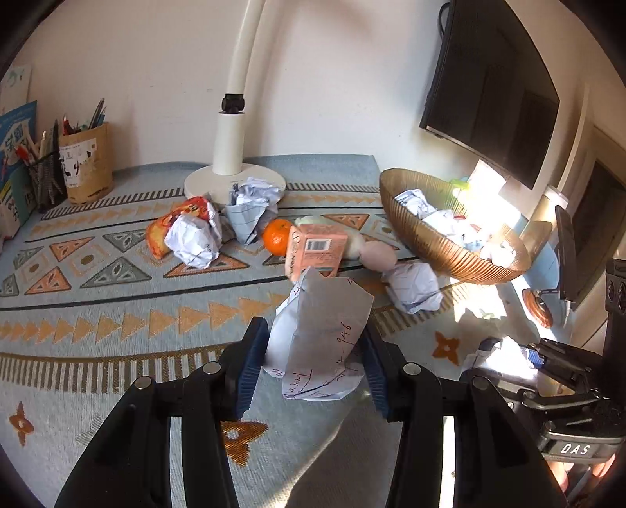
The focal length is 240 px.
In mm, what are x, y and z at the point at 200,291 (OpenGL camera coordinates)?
(-95, -27, -193)

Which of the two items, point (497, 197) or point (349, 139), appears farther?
point (497, 197)

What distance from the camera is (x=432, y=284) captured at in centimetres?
22.0

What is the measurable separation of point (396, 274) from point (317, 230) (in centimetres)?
9.4

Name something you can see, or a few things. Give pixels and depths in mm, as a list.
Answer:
- orange snack packet (160, 235): 207 mm
- glossy tangerine (278, 237): 234 mm
- ribbed amber bowl (470, 266): 212 mm
- crumpled wad (196, 242): 190 mm
- pink carton (317, 250): 202 mm

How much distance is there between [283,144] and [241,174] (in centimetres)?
12.5

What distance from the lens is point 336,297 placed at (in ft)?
0.323

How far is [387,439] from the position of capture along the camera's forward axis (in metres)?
0.125

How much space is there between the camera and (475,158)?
623 millimetres

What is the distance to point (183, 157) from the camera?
361mm

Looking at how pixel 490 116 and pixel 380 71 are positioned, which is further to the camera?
pixel 490 116

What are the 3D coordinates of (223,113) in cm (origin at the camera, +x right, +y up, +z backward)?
(-12.4, 21.3, -28.4)

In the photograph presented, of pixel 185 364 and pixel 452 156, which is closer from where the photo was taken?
pixel 185 364

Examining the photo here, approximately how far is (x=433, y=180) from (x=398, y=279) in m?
0.281

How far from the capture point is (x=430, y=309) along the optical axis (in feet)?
0.734

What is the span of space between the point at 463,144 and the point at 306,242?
1.695 feet

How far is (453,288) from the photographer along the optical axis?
0.267 meters

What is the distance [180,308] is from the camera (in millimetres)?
175
